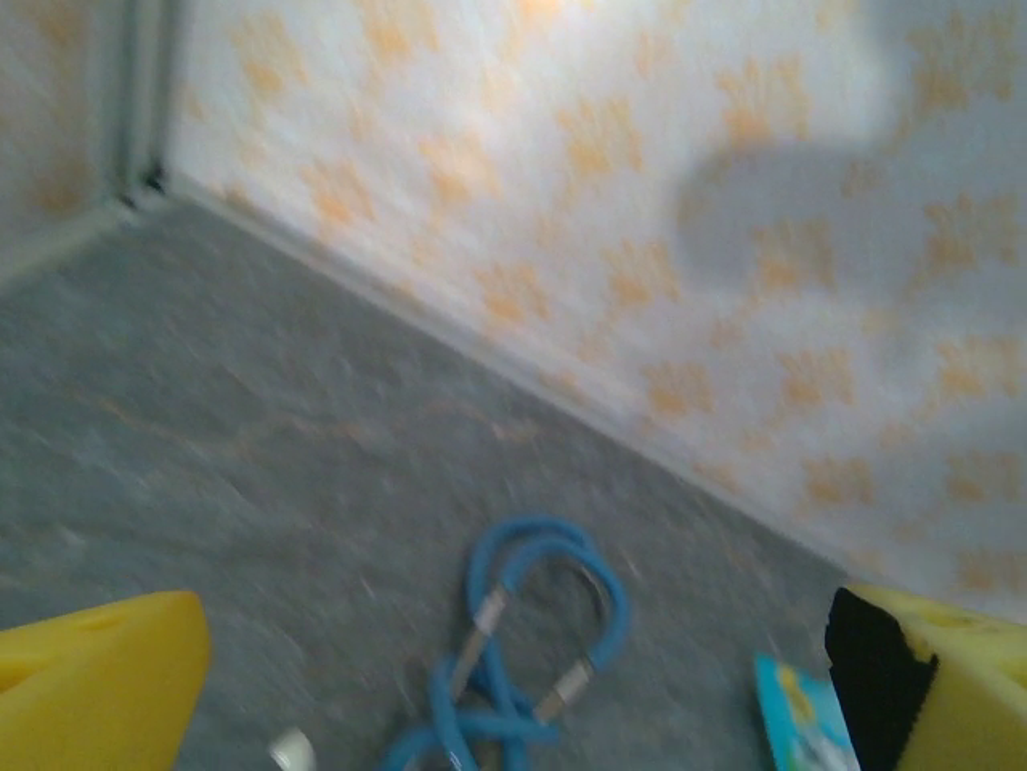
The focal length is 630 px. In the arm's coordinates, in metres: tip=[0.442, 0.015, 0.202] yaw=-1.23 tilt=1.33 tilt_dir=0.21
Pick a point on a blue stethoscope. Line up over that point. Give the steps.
Blue stethoscope: pixel (515, 722)
Where the gripper would land: below the image
Offset right in the image ~ 0.078 m
Offset up in the image ~ 0.051 m
Image right, in the arm's axes = (cos(yaw), sin(yaw)) = (cos(-1.23), sin(-1.23)) = (0.334, -0.942)
Image up, in the arm's axes = (-sin(yaw), cos(yaw)) = (0.942, 0.334)
Move = offset right * image right + offset up * image up = 0.078 * (0.334, -0.942) + 0.051 * (0.942, 0.334) = (0.074, -0.056) m
New position = tip + move = (0.442, 0.015) + (0.074, -0.056) = (0.516, -0.041) m
Length of the move = sqrt(0.074**2 + (-0.056)**2) = 0.093 m
Lined up before moving (within 0.02 m)? 0.093 >= 0.02, so no
